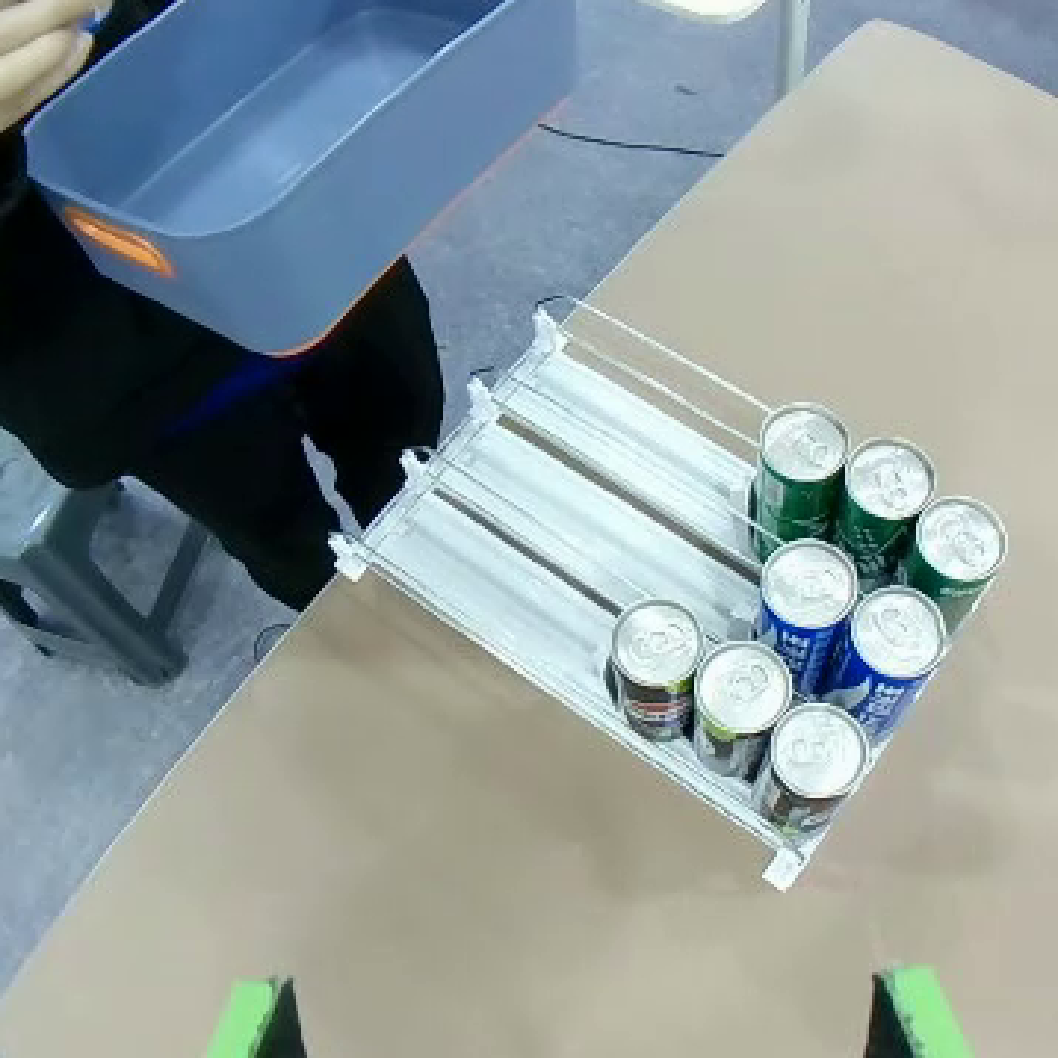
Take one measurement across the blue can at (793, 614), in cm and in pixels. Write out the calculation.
Actual size ≈ 4.5 cm
Endpoints: (761, 611), (846, 621)
Size in the image = √((846 - 761)² + (621 - 611)²) = 86 px
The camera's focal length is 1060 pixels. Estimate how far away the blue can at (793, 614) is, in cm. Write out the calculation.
Depth = focal length · actual size / size in the image = 1060 · 4.5 / 86 = 55.5 cm
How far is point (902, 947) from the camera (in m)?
0.626
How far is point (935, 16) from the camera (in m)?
2.133
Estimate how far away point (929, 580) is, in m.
0.568
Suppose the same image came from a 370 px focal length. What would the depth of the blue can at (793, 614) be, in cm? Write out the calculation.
Depth = focal length · actual size / size in the image = 370 · 4.5 / 86 = 19.4 cm
